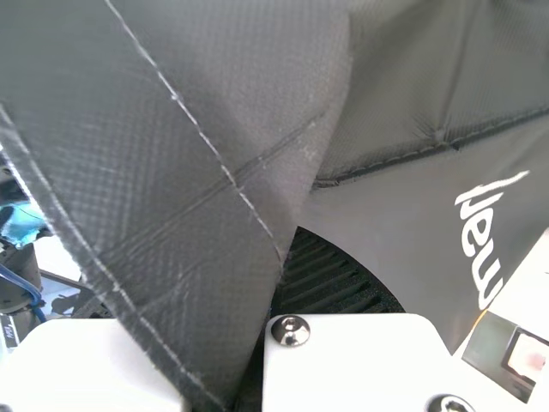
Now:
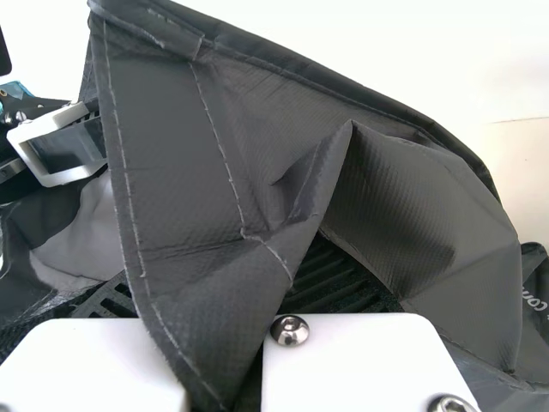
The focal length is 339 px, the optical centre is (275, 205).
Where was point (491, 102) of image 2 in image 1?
out of view
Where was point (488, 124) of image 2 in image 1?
out of view
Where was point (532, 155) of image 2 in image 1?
out of view
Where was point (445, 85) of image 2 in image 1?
out of view
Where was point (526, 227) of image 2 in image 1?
out of view
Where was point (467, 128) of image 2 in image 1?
out of view
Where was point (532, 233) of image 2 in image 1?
out of view
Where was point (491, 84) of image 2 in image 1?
out of view
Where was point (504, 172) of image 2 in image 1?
out of view
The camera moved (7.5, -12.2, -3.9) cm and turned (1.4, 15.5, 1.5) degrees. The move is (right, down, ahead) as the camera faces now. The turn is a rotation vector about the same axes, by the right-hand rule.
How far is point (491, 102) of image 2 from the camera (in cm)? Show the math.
In image 1: out of view, so can't triangulate
Estimated depth ≈ 35.7 cm
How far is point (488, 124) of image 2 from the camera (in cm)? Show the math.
In image 1: out of view, so can't triangulate
Estimated depth ≈ 38.8 cm
